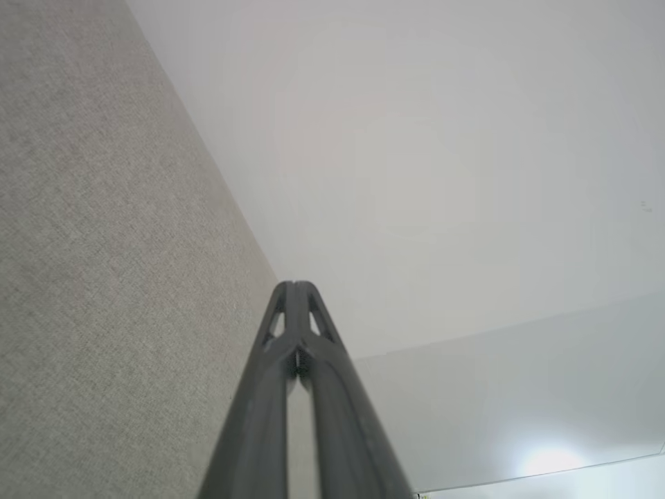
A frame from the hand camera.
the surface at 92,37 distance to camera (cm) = 22.3
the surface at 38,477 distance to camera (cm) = 12.3
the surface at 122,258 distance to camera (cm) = 18.8
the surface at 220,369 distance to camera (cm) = 25.3
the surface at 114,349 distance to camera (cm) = 16.8
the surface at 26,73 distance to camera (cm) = 15.8
